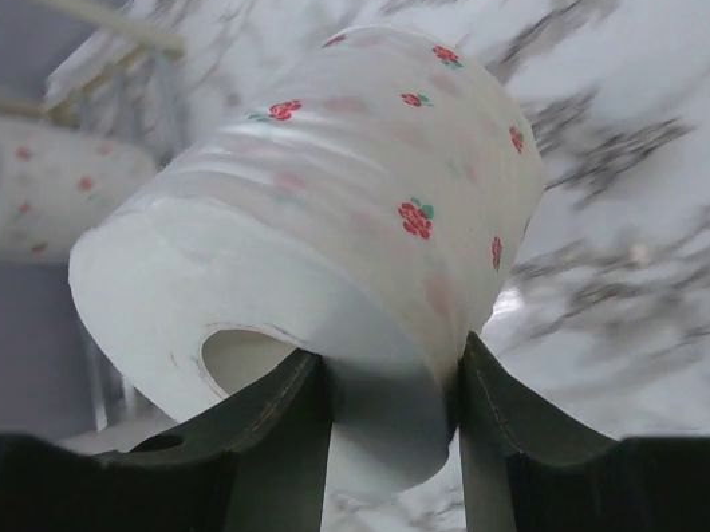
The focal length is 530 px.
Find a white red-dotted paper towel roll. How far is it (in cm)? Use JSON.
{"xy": [346, 225], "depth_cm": 10.9}
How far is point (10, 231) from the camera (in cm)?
34.4
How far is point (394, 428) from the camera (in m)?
0.13
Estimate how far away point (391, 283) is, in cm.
10.8
